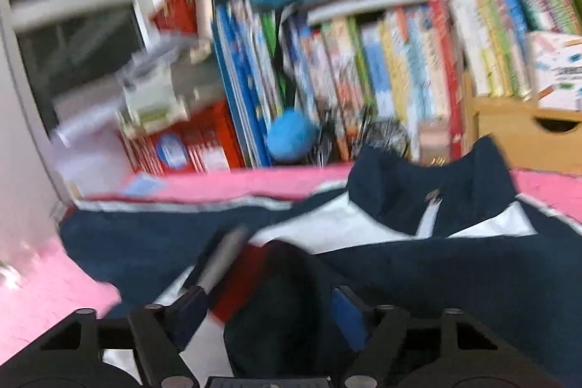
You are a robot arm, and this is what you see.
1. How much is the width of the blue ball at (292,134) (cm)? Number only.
8
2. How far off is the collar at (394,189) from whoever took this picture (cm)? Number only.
31
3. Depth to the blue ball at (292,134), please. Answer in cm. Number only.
43
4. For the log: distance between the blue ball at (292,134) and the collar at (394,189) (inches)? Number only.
7
